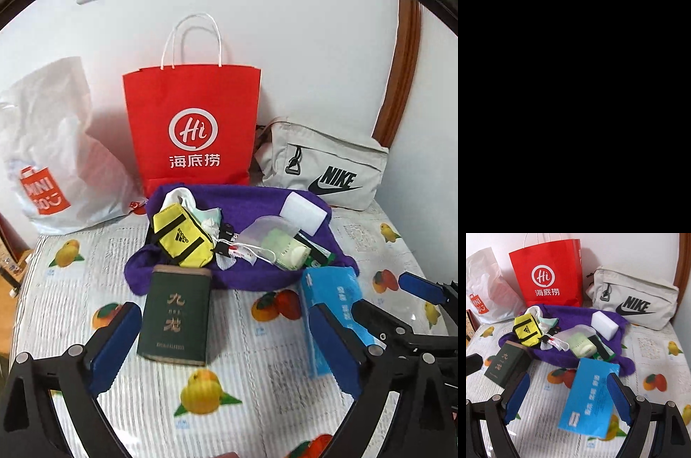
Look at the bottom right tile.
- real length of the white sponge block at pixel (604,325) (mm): 86
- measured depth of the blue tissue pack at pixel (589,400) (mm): 191
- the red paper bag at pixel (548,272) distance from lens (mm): 335
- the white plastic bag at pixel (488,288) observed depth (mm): 317
